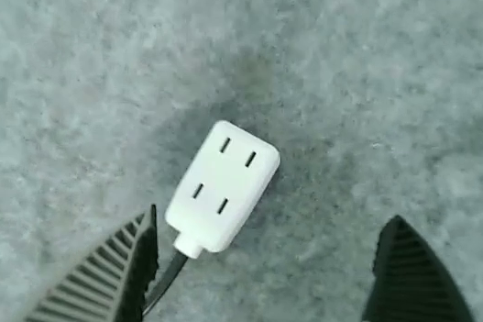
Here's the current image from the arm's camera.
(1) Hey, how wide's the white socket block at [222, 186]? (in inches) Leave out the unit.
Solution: 1.2
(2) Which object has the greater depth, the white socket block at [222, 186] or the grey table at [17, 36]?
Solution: grey table
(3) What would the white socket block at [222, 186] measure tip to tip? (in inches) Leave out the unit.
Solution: 2.0
